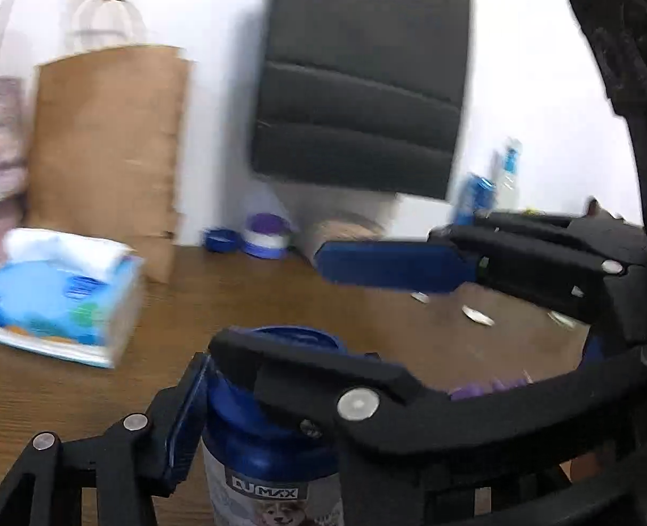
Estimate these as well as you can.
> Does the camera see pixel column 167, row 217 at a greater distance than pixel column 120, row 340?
yes
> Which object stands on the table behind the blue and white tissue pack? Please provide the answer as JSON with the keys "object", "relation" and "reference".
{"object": "brown paper bag", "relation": "behind", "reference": "blue and white tissue pack"}
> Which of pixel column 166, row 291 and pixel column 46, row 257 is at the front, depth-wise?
pixel column 46, row 257
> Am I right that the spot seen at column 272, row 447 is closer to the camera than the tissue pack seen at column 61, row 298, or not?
yes
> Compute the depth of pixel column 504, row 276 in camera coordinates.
92 millimetres
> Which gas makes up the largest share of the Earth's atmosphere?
Nitrogen makes up the largest share of the Earth's atmosphere.
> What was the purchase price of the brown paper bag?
The photo cannot show that.
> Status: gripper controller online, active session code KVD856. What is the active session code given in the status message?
The active session code is KVD856.
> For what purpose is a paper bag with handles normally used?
Carrying purchased goods.
